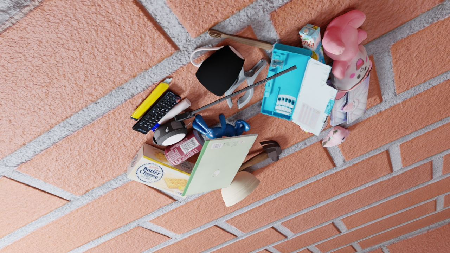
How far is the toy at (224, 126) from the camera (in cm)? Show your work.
Endpoints: (192, 126), (249, 125)
Actual size: about 16.3 cm
Size in the image = sqrt((249 - 192)^2 + (126 - 125)^2) = 57 px
Focal length: about 320 px
Distance from the camera = focal length * actual size / size in the image = 320 * 16.3 / 57 = 91.5 cm
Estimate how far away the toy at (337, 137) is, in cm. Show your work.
Endpoints: (341, 127), (324, 147)
Actual size: about 9.1 cm
Size in the image = sqrt((341 - 324)^2 + (147 - 127)^2) = 26 px
Distance from the camera = focal length * actual size / size in the image = 320 * 9.1 / 26 = 112.0 cm
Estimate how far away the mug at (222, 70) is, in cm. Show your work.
Endpoints: (229, 45), (208, 90)
Actual size: about 11.5 cm
Size in the image = sqrt((229 - 208)^2 + (90 - 45)^2) = 50 px
Distance from the camera = focal length * actual size / size in the image = 320 * 11.5 / 50 = 73.6 cm
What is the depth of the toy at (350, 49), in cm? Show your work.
Endpoints: (341, 15), (351, 90)
Actual size: about 18.6 cm
Size in the image = sqrt((351 - 341)^2 + (90 - 15)^2) = 76 px
Distance from the camera = focal length * actual size / size in the image = 320 * 18.6 / 76 = 78.3 cm
